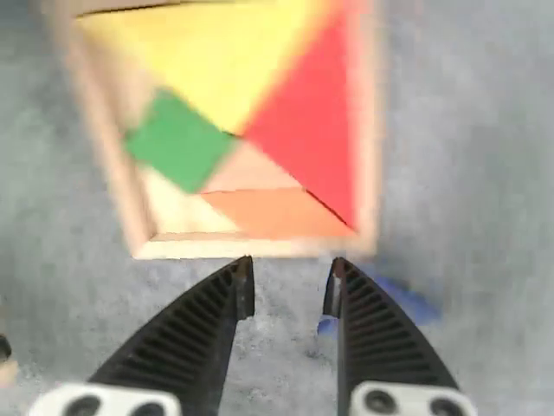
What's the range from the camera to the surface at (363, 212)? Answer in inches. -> 7.3 inches from the camera.
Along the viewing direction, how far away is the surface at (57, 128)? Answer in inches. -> Somewhere near 6.9 inches.
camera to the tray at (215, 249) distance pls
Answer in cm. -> Roughly 19.4 centimeters.
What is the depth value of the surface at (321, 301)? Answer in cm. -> I'd say 22.2 centimeters.
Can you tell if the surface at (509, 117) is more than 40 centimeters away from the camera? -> No
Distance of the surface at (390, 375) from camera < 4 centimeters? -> No
